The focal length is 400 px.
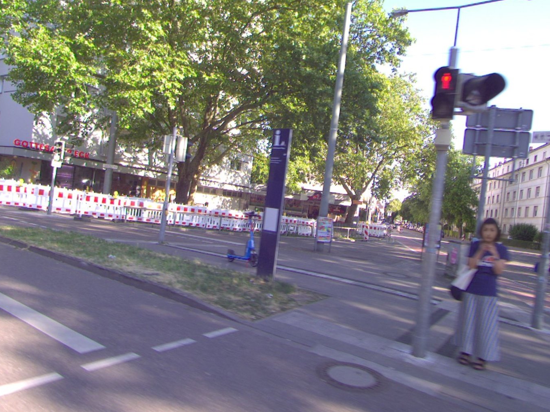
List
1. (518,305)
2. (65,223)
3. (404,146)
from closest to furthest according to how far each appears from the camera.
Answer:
(518,305), (65,223), (404,146)

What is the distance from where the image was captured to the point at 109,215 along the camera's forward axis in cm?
2176

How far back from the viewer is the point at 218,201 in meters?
46.8

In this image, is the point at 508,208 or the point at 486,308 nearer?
the point at 486,308

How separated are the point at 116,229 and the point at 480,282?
582 inches

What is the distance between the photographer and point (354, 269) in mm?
10896

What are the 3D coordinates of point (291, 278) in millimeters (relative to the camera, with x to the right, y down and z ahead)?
(347, 1508, 8550)

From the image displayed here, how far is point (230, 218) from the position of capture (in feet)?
71.4

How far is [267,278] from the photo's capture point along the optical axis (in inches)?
295

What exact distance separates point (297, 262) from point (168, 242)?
516cm

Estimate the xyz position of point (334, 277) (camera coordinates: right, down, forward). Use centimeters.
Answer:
(138, 161, 938)

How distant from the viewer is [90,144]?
110ft

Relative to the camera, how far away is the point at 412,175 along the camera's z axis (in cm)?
4524

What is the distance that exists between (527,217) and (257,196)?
1793 inches

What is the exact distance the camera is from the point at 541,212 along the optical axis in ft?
197

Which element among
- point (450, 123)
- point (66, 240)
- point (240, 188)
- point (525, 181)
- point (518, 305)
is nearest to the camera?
point (450, 123)

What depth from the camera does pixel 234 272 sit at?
8.45 meters

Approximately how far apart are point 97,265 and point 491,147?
361 inches

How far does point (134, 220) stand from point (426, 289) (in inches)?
661

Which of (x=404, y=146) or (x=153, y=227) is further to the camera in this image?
(x=404, y=146)

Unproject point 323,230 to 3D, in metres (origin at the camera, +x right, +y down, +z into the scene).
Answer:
(1.79, 0.86, 14.71)

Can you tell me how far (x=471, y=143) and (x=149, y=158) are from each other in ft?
107

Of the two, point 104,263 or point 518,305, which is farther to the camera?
point 518,305
